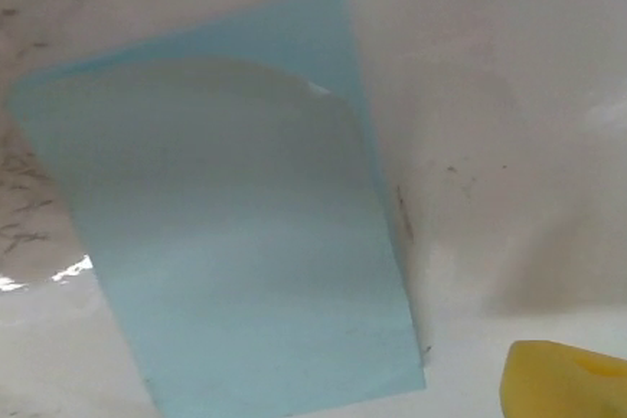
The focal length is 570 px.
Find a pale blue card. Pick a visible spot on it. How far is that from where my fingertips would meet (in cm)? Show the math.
Where the fingertips would meet: pixel (233, 364), depth ~ 9.3 cm
Pale blue card: pixel (231, 260), depth ~ 10.0 cm
Forward = object depth - fingertip depth = 10.0 - 9.3 = 0.7 cm
Right of the fingertips ~ 0.0 cm
Down from the fingertips ~ -1.6 cm
Distance = sqrt(forward**2 + right**2 + down**2) = sqrt(0.7**2 + 0.0**2 + (-1.6)**2) = 1.7 cm
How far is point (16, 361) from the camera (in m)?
0.111
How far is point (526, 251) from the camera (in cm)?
9.8
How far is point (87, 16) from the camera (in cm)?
8.5
